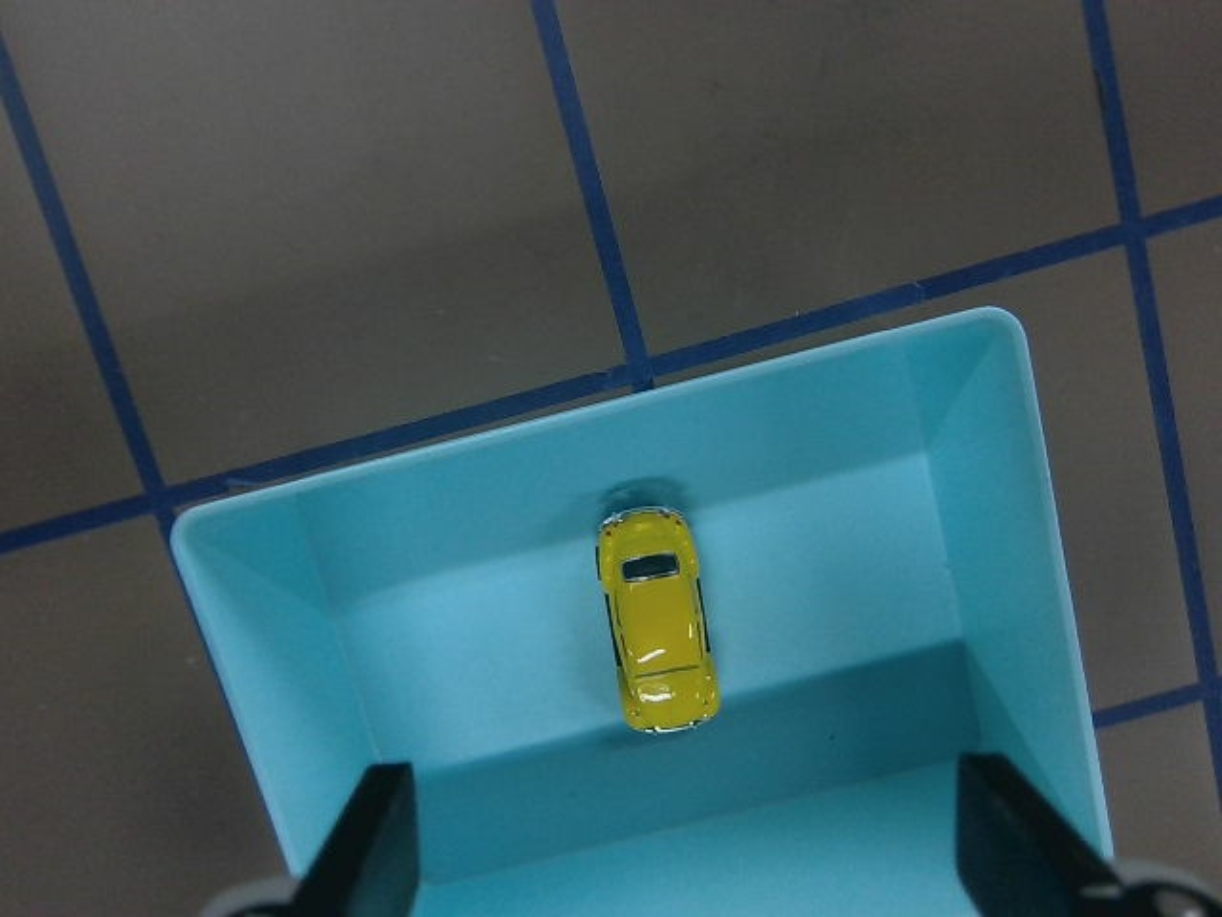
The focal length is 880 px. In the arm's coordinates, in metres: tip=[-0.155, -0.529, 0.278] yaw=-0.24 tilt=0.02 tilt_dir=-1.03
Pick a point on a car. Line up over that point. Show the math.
Car: pixel (646, 558)
Spot straight below the gripper: (634, 526)
Offset right in the picture ~ 0.006 m
Offset up in the picture ~ -0.014 m
Picture right, in the arm's axes = (cos(yaw), sin(yaw)) = (cos(-0.24), sin(-0.24)) = (0.971, -0.238)
Picture up, in the arm's axes = (-sin(yaw), cos(yaw)) = (0.238, 0.971)
Move = offset right * picture right + offset up * picture up = 0.006 * (0.971, -0.238) + (-0.014) * (0.238, 0.971) = (0.002, -0.015) m
Goal = tip + move = (-0.155, -0.529) + (0.002, -0.015) = (-0.153, -0.544) m
Length of the move = sqrt(0.002**2 + (-0.015)**2) = 0.015 m
Lined up before moving (within 0.02 m)? 0.015 < 0.02, so yes
